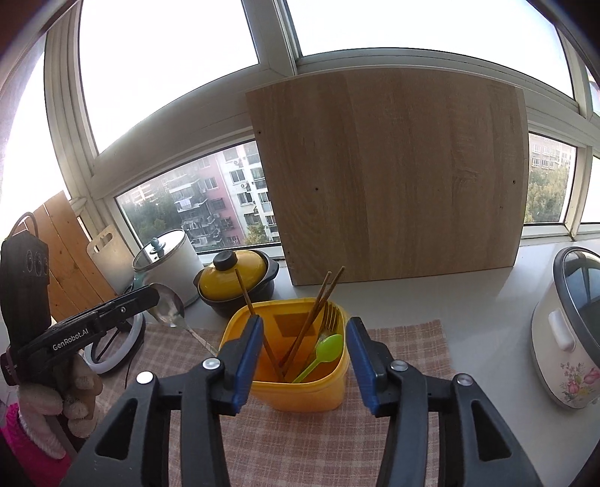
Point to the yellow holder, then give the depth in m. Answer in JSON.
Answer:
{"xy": [300, 390], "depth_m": 0.190}

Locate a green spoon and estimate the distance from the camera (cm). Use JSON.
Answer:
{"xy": [326, 350], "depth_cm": 23.6}

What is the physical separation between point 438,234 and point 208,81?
1.844 feet

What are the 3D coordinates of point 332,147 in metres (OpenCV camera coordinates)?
(0.051, -0.189, 0.352)

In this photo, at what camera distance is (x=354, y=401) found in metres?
0.28

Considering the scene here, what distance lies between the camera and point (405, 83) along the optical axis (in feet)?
0.88

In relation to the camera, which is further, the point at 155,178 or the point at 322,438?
the point at 155,178

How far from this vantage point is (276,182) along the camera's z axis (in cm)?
40.4

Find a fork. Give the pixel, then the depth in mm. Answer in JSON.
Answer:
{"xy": [330, 315], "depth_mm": 269}

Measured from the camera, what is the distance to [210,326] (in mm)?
465

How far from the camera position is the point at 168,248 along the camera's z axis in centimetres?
48.4

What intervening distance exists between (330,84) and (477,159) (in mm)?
294

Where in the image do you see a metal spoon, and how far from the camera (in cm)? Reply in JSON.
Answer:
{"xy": [171, 309], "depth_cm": 19.2}

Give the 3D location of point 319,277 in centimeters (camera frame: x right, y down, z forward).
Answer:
(3.8, 3.7, 49.4)

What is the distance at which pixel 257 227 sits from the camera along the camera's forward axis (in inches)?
24.02

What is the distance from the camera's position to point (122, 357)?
386 millimetres

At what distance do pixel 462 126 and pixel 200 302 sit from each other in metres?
0.69

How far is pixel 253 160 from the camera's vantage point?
49.5 cm

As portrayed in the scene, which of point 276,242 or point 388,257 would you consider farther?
point 276,242

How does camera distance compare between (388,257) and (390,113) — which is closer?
(390,113)

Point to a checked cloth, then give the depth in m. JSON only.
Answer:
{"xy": [413, 350], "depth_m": 0.324}

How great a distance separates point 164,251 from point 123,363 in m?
0.30
